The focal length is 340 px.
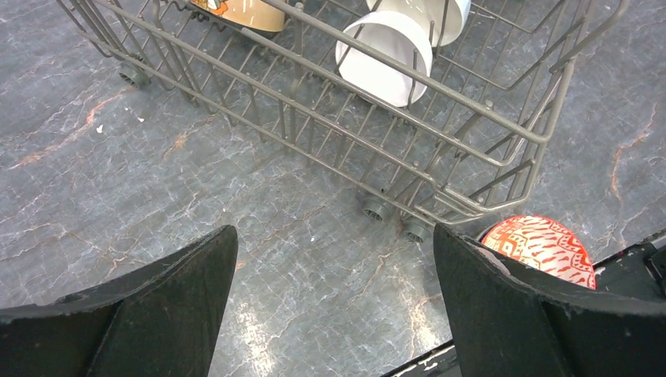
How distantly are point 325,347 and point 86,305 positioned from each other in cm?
32.3

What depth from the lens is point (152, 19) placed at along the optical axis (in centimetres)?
45.7

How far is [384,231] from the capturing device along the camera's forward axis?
0.398 m

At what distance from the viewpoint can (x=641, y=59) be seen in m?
0.516

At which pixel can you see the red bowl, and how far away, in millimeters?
(542, 247), 322 millimeters

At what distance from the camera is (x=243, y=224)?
38.6 cm

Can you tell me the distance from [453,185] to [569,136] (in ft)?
0.621

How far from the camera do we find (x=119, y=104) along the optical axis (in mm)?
416

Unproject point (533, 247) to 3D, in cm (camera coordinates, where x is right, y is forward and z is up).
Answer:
(18.6, 32.0, -5.5)

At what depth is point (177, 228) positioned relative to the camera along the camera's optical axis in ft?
1.239

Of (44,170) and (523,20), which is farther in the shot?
(523,20)

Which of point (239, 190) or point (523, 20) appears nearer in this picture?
point (239, 190)

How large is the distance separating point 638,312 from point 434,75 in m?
0.462

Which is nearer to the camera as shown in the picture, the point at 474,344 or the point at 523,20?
the point at 474,344

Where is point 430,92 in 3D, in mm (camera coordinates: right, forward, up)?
(126, 462, 133)

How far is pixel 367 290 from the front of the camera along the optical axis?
14.81 inches

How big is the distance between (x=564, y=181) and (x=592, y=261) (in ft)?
0.337

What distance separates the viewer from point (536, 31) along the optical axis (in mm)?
511
